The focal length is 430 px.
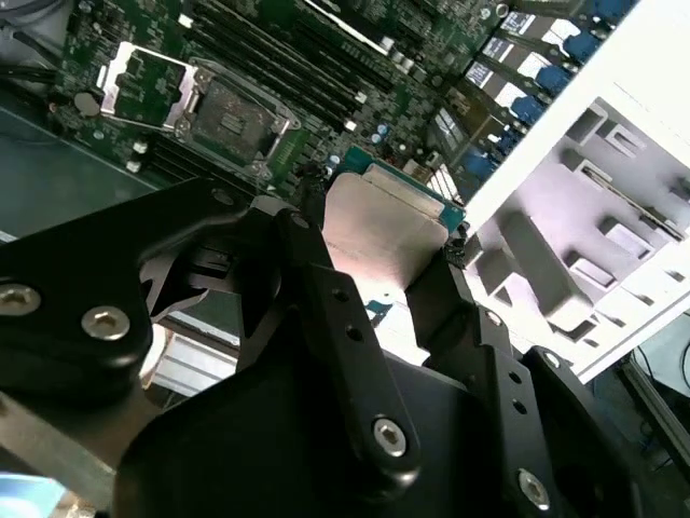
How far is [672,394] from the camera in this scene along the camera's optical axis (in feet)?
5.47

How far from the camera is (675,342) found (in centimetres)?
144.5

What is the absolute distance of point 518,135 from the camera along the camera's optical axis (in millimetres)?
254

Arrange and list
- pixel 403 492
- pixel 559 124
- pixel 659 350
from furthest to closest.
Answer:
pixel 659 350 > pixel 559 124 > pixel 403 492

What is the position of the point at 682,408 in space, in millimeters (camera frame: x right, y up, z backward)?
(1389, -619, -1729)

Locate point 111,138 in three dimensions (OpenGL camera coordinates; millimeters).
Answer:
(-208, 106, -382)

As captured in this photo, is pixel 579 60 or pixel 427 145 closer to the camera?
pixel 579 60

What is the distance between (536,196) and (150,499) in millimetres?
433

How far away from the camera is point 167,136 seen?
0.38 meters

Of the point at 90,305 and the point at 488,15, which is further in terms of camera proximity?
the point at 488,15

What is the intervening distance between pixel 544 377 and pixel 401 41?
301 millimetres

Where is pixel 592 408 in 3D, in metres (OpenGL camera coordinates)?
(0.057, -0.035, -0.097)

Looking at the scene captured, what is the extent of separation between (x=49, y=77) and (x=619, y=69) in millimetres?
427

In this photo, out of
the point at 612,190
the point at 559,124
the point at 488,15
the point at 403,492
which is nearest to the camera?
the point at 403,492

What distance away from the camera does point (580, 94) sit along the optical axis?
0.21 m

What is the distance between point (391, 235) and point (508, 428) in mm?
77

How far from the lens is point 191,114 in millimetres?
366

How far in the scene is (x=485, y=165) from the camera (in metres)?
0.26

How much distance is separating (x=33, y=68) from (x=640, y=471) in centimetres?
47.2

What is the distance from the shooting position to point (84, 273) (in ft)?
0.23

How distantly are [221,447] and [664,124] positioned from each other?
0.47 m

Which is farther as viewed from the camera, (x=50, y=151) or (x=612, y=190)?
(x=612, y=190)

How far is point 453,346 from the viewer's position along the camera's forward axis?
11.6 cm
